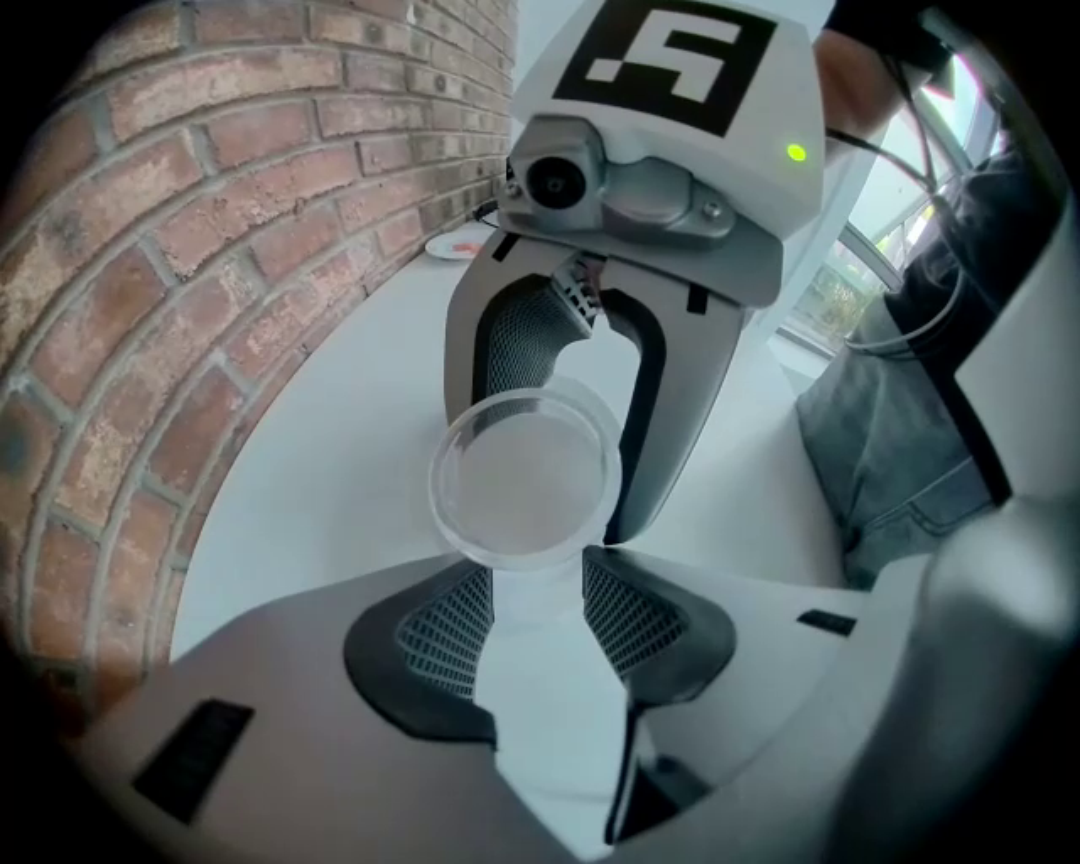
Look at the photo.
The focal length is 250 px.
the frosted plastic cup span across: 0.06 m
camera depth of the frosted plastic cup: 0.08 m
